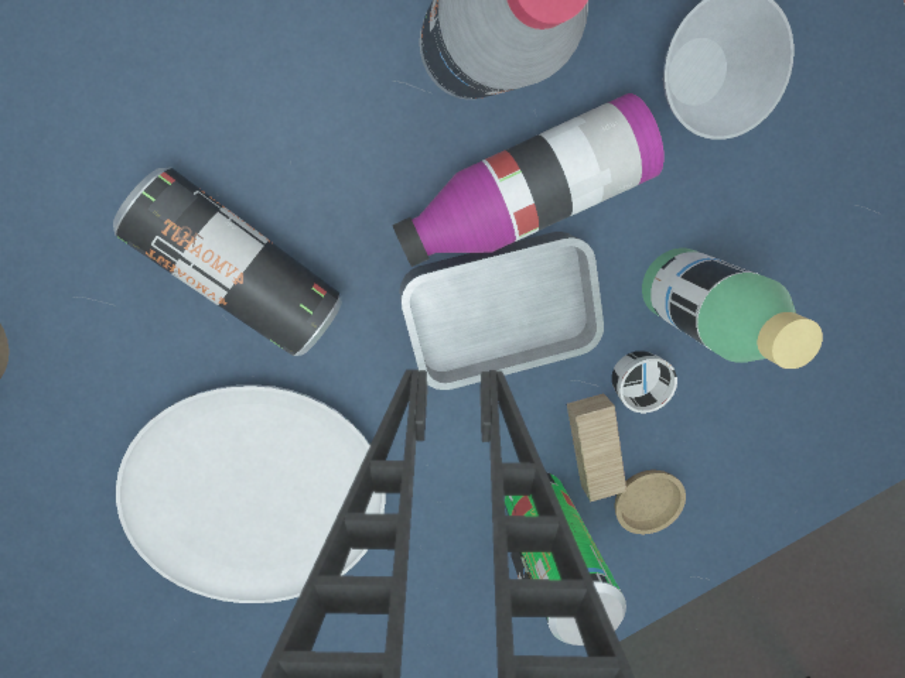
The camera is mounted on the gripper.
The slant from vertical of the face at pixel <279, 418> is 90°.
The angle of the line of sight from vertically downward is 22°.
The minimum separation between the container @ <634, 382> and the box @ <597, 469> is 0.007 m.
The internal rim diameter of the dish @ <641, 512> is 0.055 m.
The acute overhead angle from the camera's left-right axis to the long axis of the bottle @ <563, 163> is 23°.
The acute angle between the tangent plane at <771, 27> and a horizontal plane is 66°.
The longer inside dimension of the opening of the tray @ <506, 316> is 0.128 m.
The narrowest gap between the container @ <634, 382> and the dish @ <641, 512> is 0.068 m.
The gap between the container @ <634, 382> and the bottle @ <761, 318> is 0.028 m.
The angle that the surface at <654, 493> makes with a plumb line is 90°.
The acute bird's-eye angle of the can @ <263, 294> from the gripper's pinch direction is 40°.
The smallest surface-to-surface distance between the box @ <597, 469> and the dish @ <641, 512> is 0.007 m.
